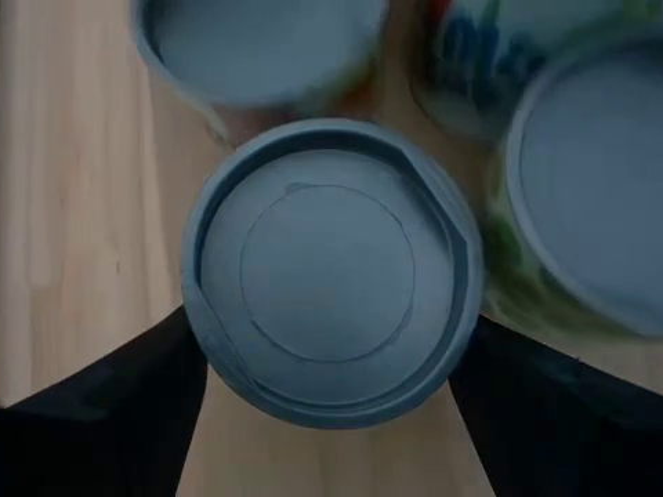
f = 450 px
The surface at (314, 476) is how far from the camera? -> Around 0.264 metres.
how far away is the surface at (104, 257) from the camera in this shot -> Around 0.303 metres.
camera to the surface at (214, 102) distance pls -> Around 0.101 metres.
Determine whether the surface at (217, 312) or the surface at (29, 115) is closer to the camera. -> The surface at (217, 312).
